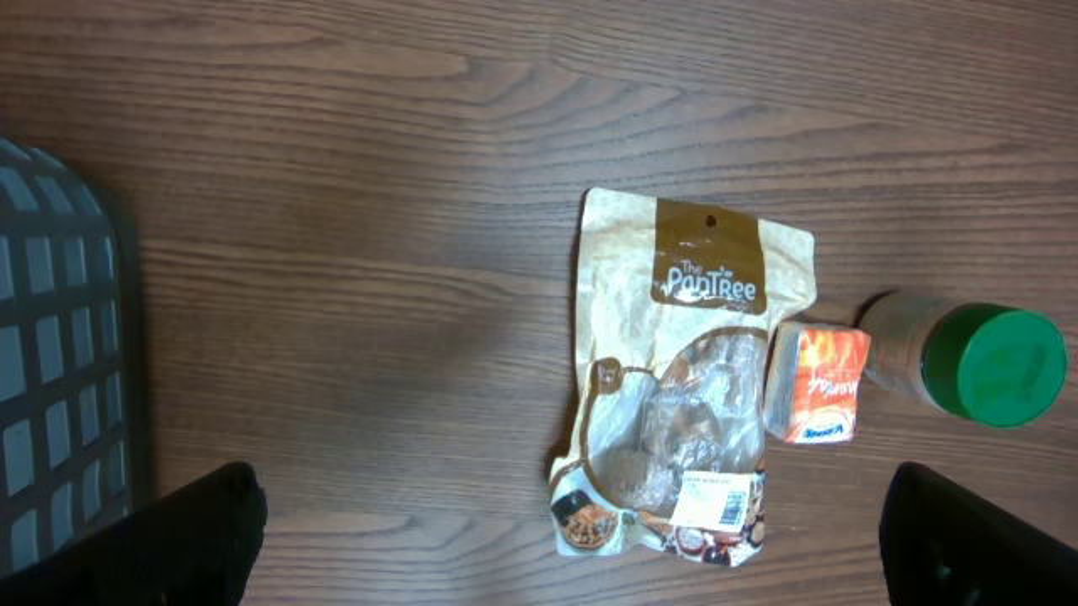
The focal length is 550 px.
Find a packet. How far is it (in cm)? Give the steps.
Position in the image: (694, 271)
Endpoints: (662, 549), (705, 205)
Span in pixels = √((705 - 662)² + (549 - 205)²) = 347 px
Actual span ≈ 21.4 cm
Distance = focal length · actual span / span in pixels = 550 · 21.4 / 347 = 33.9 cm
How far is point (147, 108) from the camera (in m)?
0.300
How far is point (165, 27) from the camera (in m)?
0.295
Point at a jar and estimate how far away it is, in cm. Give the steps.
Position in the image: (971, 356)
Endpoints: (951, 413), (971, 303)
Span in pixels = √((971 - 951)² + (413 - 303)²) = 112 px
Actual span ≈ 6.2 cm
Distance = focal length · actual span / span in pixels = 550 · 6.2 / 112 = 30.4 cm
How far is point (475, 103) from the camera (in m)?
0.319
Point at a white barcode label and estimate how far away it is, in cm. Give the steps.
Position in the image: (713, 499)
Endpoints: (707, 529), (714, 474)
Span in pixels = √((714 - 707)² + (529 - 474)²) = 55 px
Actual span ≈ 3.5 cm
Distance = focal length · actual span / span in pixels = 550 · 3.5 / 55 = 35.0 cm
